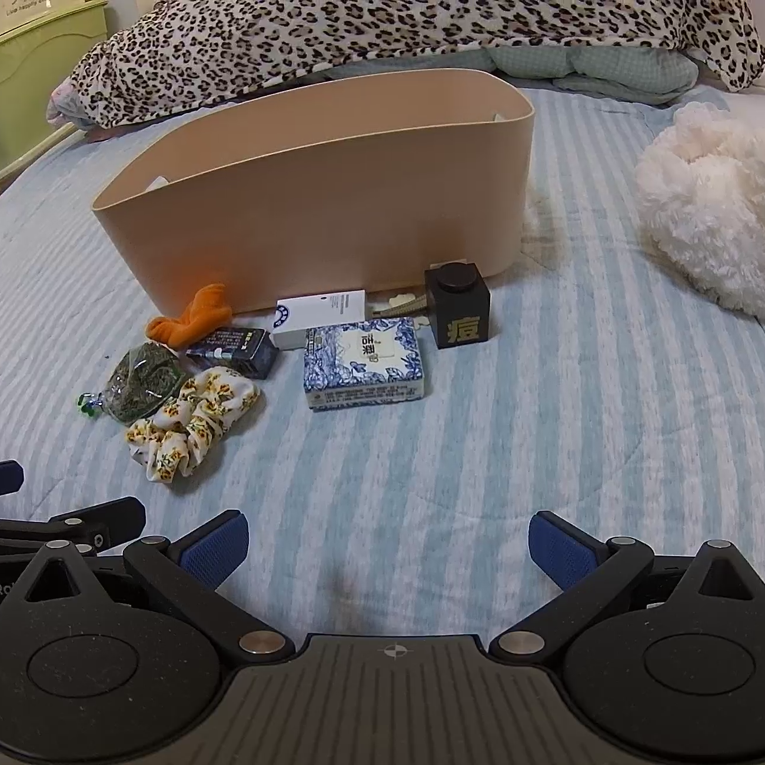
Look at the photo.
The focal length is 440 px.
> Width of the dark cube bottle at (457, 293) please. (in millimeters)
approximately 35 mm
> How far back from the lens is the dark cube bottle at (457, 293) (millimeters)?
approximately 233 mm
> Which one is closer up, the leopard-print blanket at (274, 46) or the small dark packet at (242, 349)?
the small dark packet
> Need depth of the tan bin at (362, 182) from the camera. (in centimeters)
approximately 21 cm
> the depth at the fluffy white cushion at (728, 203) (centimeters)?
approximately 21 cm
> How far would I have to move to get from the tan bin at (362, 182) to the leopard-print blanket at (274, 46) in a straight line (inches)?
approximately 26 in
